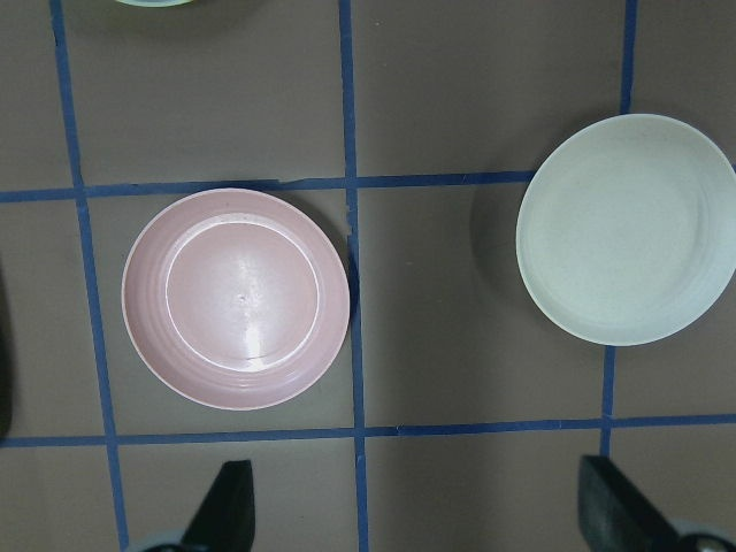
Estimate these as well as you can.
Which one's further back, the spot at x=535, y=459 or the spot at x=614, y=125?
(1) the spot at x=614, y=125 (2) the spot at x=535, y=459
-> 2
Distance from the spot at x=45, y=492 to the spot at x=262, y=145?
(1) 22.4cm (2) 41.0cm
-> 2
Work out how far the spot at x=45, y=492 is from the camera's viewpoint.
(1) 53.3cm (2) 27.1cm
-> 1
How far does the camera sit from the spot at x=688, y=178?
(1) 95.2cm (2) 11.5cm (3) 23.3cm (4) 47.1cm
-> 4
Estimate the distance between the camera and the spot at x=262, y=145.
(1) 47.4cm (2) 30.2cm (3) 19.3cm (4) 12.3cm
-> 1
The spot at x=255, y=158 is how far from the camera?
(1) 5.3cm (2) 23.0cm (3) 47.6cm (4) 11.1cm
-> 3
